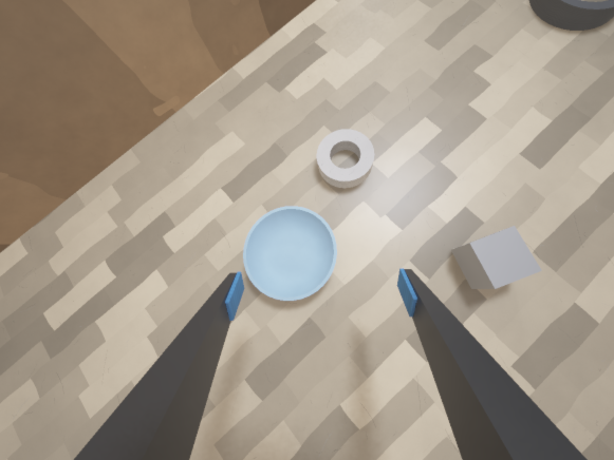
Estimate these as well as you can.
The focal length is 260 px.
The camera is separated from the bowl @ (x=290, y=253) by 27.1 cm.
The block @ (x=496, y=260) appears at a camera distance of 21.0 cm.
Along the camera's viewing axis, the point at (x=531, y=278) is 23.9 cm out.
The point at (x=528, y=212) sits 25.2 cm from the camera.
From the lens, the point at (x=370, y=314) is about 25.2 cm away.
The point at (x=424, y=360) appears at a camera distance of 23.7 cm.
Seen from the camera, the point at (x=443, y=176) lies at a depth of 27.1 cm.
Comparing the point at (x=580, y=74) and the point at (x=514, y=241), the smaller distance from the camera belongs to the point at (x=514, y=241).
